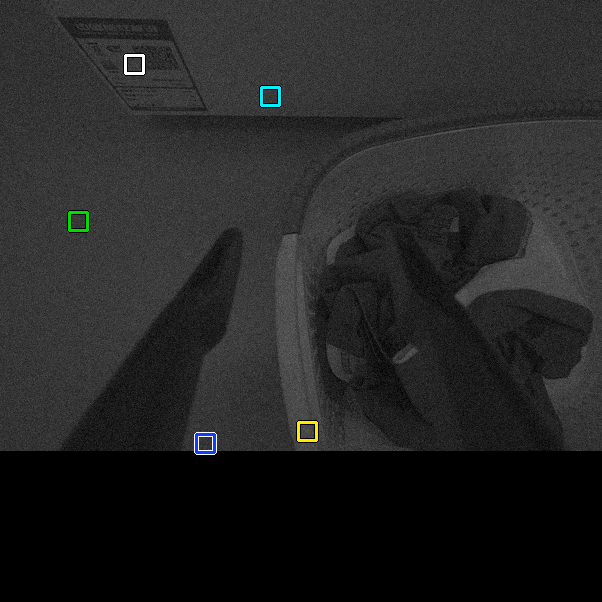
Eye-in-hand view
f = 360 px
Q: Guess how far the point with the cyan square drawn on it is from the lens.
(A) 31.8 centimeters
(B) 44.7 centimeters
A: A
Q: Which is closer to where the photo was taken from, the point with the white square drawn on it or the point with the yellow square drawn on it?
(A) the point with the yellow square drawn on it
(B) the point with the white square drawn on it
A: A
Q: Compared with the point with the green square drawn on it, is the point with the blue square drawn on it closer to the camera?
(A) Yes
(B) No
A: A
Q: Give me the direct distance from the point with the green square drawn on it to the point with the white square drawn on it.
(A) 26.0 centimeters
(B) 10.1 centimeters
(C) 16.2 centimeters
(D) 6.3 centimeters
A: C
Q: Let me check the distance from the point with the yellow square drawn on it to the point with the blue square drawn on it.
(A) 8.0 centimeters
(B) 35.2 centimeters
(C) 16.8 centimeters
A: C
